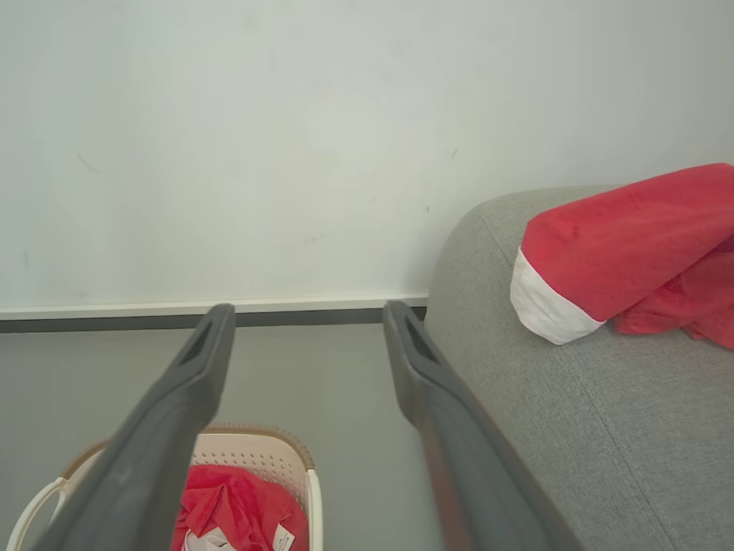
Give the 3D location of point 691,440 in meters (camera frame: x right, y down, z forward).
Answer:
(0.200, 0.102, 0.238)

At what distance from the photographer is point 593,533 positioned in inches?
9.30

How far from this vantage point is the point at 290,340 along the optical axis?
76.1cm

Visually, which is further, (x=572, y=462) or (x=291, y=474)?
(x=291, y=474)

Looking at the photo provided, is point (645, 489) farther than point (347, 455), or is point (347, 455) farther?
point (347, 455)

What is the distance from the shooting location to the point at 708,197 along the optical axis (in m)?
0.288

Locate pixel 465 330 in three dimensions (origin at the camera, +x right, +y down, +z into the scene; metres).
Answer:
(0.114, 0.066, 0.450)

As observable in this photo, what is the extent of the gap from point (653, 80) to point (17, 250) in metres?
1.100

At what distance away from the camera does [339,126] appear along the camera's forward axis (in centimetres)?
58.4

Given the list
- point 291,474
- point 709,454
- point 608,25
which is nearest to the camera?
point 709,454

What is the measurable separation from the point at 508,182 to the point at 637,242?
0.387 metres

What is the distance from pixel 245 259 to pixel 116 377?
34.7 centimetres

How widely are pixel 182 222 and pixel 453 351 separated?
0.506 m

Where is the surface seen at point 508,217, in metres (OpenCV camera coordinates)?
(0.173, -0.070, 0.491)

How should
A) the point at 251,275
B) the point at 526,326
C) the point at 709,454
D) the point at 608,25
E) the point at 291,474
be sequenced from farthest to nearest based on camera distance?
the point at 251,275 > the point at 608,25 > the point at 291,474 > the point at 526,326 > the point at 709,454

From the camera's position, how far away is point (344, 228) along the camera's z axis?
67.7 centimetres

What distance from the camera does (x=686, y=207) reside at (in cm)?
29.2

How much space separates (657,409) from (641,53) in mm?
522

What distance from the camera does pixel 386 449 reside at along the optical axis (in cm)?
57.5

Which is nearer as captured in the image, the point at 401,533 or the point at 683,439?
the point at 683,439

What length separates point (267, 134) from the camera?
579mm

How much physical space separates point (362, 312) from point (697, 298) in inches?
21.85

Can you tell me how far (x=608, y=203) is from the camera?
337 mm
